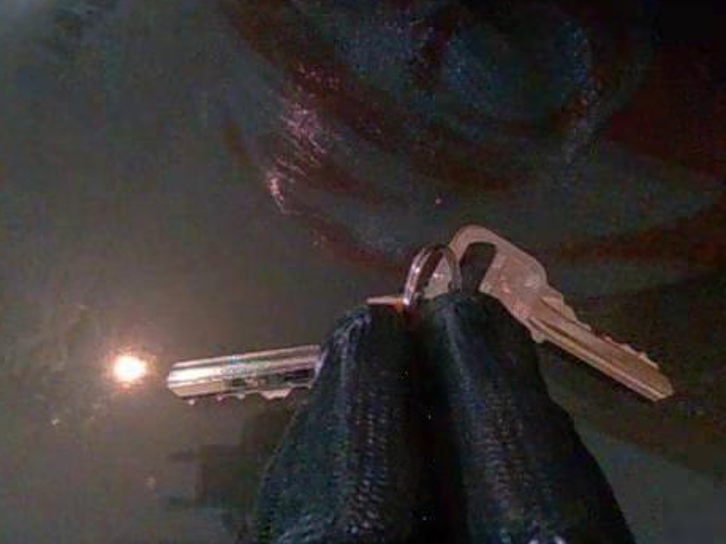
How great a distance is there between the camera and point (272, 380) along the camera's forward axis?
0.124 meters

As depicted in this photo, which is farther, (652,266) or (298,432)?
(652,266)

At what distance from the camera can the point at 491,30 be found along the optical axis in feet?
0.601

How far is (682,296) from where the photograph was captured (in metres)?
0.147

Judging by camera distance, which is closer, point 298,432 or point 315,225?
point 298,432

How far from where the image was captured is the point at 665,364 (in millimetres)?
140

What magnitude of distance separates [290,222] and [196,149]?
37 mm

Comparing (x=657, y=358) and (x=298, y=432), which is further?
(x=657, y=358)

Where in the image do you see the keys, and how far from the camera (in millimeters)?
[527,290], 136 millimeters

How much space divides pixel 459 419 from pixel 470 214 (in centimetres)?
9.9

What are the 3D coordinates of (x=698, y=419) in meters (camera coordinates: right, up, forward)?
(0.071, -0.031, 0.136)

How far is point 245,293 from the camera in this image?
15.7cm

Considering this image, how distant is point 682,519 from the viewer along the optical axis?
0.128 metres

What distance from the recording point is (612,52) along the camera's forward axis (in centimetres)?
17.7

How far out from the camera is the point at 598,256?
5.95 inches

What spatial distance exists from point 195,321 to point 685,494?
0.113 m

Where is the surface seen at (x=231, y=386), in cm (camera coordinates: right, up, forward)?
(-2.7, -2.3, 13.0)

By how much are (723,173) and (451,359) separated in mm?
121
